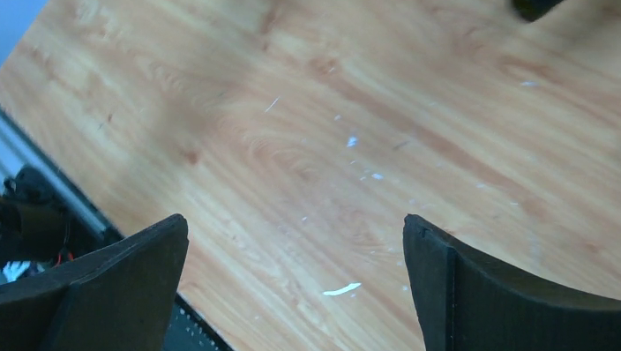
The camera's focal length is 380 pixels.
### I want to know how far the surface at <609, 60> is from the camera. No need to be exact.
312 millimeters

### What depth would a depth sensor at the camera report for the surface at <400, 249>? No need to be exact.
331 millimeters

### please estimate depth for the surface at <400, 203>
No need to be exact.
339 millimeters

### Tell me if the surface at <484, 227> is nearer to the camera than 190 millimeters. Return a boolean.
False

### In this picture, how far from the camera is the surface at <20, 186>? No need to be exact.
448 millimeters

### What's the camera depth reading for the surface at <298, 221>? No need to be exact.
362 millimeters

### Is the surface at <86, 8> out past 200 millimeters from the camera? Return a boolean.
True

